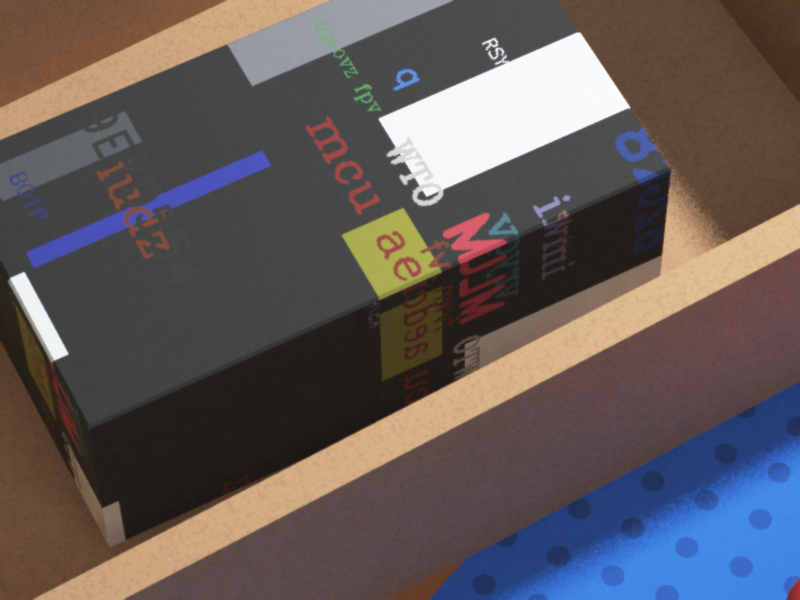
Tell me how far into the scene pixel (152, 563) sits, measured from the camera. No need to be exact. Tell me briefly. Pixel (152, 563) sits about 814 mm away.
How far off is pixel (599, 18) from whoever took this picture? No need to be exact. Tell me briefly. That's 983 mm.
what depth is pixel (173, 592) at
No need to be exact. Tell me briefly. The camera is 821 mm from pixel (173, 592).
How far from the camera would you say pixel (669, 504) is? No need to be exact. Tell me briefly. Somewhere near 906 mm.
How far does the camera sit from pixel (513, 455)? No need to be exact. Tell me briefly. It's about 863 mm away.
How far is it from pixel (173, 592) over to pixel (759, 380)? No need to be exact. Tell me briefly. Around 181 mm, point to point.
